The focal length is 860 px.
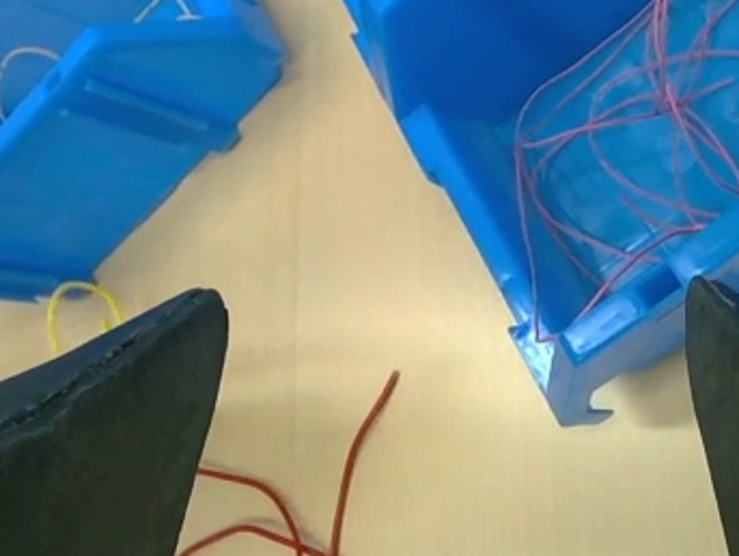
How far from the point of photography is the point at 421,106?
34.2cm

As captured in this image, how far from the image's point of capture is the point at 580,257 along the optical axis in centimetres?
34.7

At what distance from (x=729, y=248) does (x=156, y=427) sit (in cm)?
15.2

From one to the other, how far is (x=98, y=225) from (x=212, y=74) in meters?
0.12

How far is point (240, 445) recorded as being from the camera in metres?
0.45

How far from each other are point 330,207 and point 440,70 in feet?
0.42

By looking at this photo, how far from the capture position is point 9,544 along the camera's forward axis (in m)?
0.09

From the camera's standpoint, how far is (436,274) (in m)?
0.40

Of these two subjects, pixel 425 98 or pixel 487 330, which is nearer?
pixel 425 98

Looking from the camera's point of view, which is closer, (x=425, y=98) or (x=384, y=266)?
(x=425, y=98)

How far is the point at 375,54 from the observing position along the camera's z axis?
322mm

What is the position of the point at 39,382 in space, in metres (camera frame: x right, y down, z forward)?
(-0.038, 0.012, 0.106)

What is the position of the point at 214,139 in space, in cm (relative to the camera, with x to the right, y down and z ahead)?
(-8.2, -7.5, 46.7)

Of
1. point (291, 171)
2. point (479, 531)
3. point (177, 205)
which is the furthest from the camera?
point (177, 205)

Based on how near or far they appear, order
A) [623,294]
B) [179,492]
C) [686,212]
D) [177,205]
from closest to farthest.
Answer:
[179,492], [623,294], [686,212], [177,205]

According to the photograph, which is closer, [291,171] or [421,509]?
[421,509]

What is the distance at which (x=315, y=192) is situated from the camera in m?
0.45

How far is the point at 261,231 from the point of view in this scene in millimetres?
464

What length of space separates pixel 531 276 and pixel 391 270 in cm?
11.4

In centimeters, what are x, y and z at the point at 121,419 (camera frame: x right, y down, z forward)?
(-3.1, 1.7, 11.3)

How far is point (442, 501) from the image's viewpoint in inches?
14.92

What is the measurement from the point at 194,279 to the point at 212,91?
4.16 inches

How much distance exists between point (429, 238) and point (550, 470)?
11.8cm
